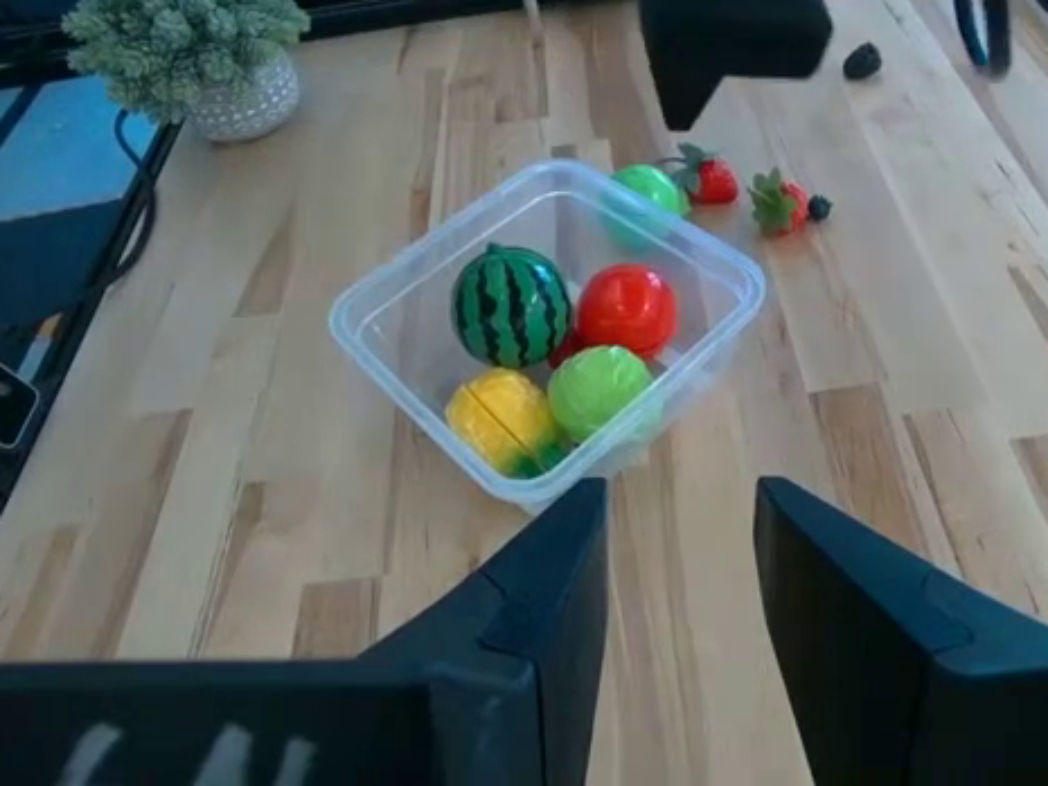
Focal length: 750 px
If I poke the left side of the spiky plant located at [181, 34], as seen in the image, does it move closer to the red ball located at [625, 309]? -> yes
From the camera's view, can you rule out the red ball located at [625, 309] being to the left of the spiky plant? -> yes
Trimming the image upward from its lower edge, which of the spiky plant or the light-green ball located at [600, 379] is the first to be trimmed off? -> the light-green ball
